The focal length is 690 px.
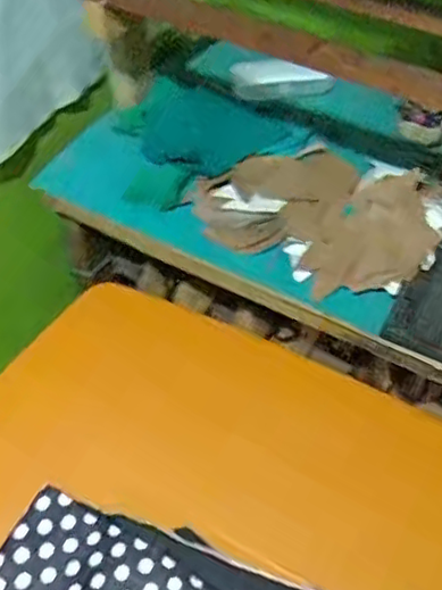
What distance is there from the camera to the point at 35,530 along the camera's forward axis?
0.57 metres

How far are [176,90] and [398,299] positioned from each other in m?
0.46

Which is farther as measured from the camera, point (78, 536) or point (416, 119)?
point (416, 119)

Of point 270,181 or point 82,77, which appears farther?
point 82,77

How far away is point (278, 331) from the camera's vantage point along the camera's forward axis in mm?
1010

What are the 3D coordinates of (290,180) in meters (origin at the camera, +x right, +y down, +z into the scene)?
(0.092, -0.153, 0.913)

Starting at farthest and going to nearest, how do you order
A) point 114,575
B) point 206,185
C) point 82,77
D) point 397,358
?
point 82,77 → point 206,185 → point 397,358 → point 114,575

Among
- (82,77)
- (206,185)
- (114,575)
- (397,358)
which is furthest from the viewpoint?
(82,77)

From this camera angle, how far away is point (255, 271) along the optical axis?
2.778 ft

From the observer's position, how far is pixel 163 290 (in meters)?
1.07

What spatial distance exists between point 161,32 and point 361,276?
1.591 ft

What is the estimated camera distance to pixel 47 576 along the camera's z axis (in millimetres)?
550

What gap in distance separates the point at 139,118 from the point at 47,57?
0.15m

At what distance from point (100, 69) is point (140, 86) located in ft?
0.20

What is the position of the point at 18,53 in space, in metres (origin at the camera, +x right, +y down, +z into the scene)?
(-0.268, -0.319, 0.910)

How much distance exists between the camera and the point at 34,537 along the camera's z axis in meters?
0.56

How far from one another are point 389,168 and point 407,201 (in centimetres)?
6.6

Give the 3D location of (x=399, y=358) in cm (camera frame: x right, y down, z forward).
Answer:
(20.4, 7.1, 79.8)

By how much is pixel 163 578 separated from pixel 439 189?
57.5 centimetres

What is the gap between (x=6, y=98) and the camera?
932 mm

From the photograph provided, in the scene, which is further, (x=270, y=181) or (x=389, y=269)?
(x=270, y=181)

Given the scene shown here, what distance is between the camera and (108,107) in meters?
1.03

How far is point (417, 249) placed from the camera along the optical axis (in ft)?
2.71
